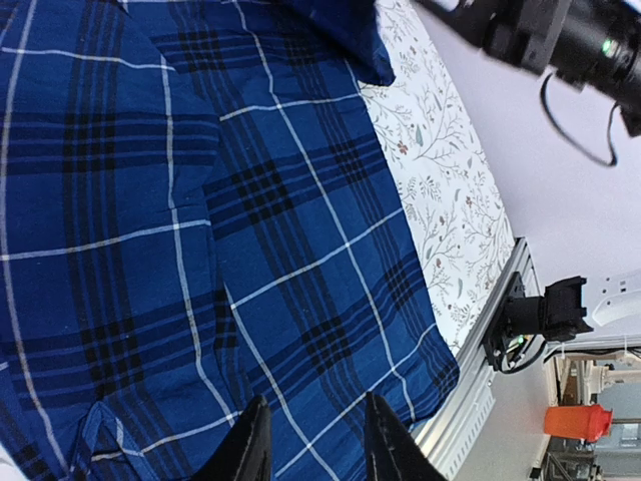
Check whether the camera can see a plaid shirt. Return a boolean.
True
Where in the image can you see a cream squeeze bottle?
I don't see any cream squeeze bottle in this image.
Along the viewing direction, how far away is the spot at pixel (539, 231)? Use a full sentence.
Looking through the camera, the spot at pixel (539, 231) is about 60.3 cm away.
